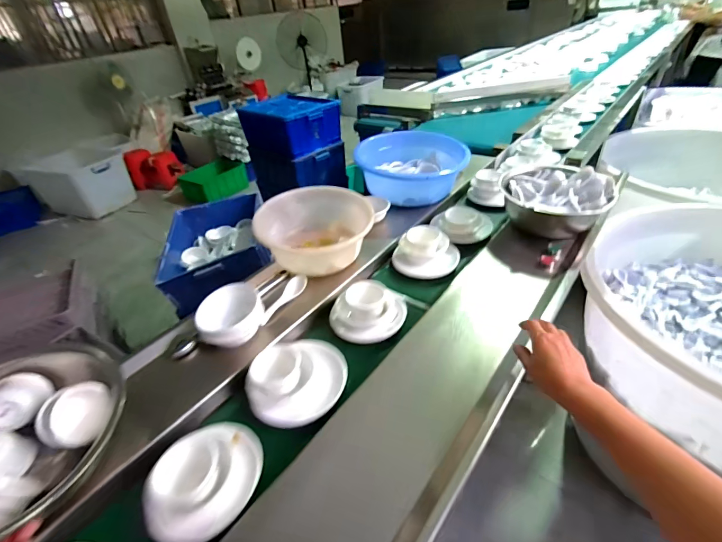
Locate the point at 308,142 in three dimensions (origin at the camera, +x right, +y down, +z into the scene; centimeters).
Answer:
(-29.5, -72.2, 200.0)

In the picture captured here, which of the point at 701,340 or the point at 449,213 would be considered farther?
the point at 701,340

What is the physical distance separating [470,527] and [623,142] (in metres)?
1.915

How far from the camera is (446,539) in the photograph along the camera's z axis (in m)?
1.084

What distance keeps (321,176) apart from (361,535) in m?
1.913

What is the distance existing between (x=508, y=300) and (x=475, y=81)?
6.897 ft

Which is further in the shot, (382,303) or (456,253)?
(456,253)

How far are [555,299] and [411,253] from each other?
12.56 inches

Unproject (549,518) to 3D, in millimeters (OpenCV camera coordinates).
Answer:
(602, 792, 1143)

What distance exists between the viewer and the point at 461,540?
1.104 m

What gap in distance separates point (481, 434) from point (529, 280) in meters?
0.365

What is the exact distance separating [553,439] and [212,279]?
1.403 m

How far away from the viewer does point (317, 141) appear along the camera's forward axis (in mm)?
2038

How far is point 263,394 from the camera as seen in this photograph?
0.557 meters

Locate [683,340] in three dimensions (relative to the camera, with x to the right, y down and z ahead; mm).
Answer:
(963, 208, 1067)

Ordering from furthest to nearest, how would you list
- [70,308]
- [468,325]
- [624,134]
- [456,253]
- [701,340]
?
[624,134] > [70,308] > [701,340] > [456,253] > [468,325]

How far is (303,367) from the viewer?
0.595 metres

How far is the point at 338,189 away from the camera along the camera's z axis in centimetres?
93.9

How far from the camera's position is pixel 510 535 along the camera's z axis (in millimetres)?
1120

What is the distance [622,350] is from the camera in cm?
92.6

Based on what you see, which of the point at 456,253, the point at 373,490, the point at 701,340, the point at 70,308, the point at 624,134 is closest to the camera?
the point at 373,490

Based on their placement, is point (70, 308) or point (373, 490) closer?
point (373, 490)

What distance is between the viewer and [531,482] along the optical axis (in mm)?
1201
